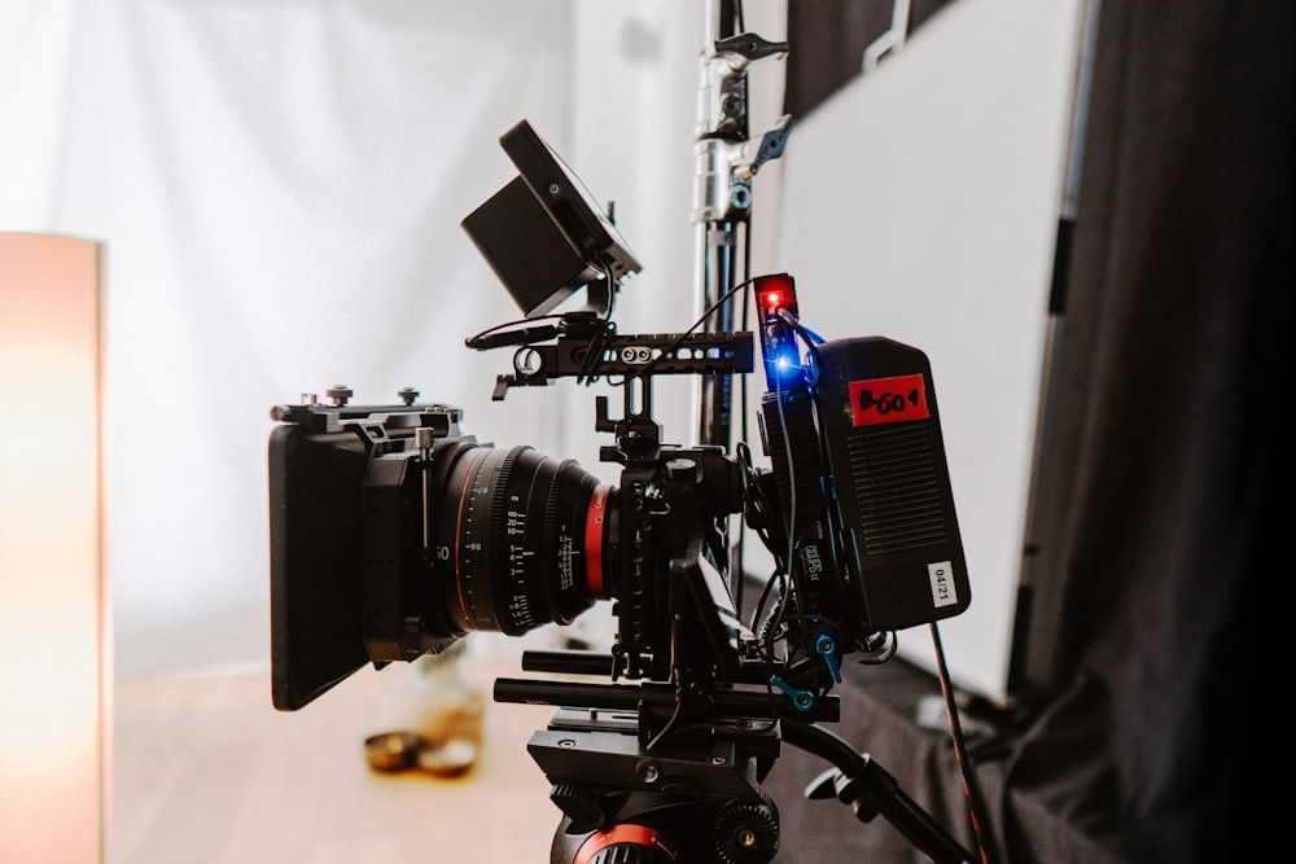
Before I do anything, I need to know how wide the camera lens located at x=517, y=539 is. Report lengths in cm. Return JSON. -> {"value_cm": 11.6}
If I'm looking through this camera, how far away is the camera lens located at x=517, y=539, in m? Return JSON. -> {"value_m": 0.553}
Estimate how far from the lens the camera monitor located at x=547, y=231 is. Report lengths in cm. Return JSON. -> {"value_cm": 56.0}
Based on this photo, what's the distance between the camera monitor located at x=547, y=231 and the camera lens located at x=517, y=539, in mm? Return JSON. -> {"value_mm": 192}
